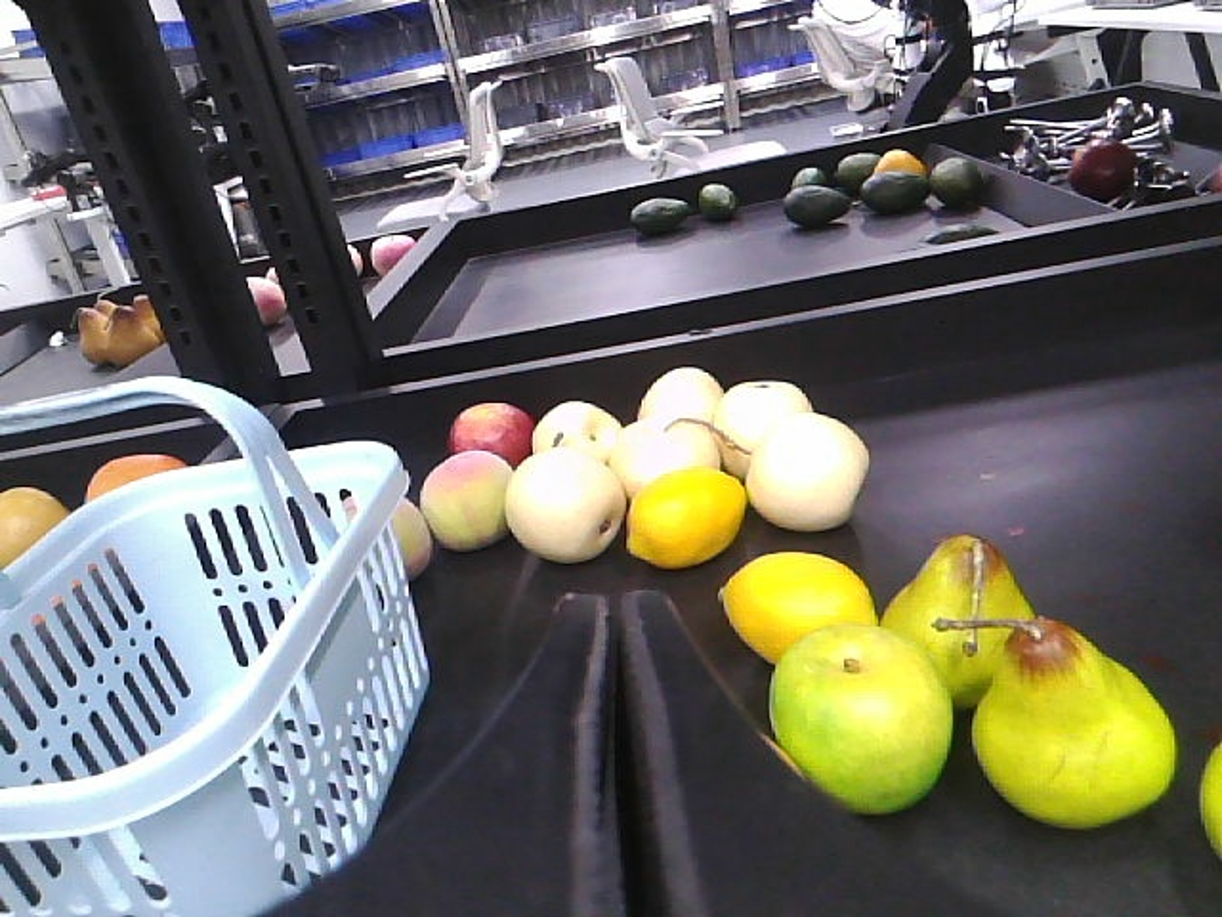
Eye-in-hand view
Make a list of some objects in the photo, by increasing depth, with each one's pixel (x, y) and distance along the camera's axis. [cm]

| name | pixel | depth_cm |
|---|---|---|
| yellow-green pear | [1070, 736] | 37.8 |
| green round fruit | [862, 711] | 40.2 |
| yellow-green pear | [965, 577] | 45.0 |
| yellow lemon | [772, 602] | 50.7 |
| white plastic basket | [214, 675] | 60.7 |
| yellow lemon | [686, 516] | 62.3 |
| red apple | [505, 428] | 79.2 |
| orange fruit | [115, 472] | 80.7 |
| green round fruit | [955, 182] | 131.0 |
| green round fruit | [883, 191] | 137.5 |
| green round fruit | [810, 207] | 138.0 |
| orange fruit | [900, 159] | 141.0 |
| green round fruit | [852, 170] | 148.9 |
| green round fruit | [808, 176] | 152.1 |
| green round fruit | [718, 201] | 153.9 |

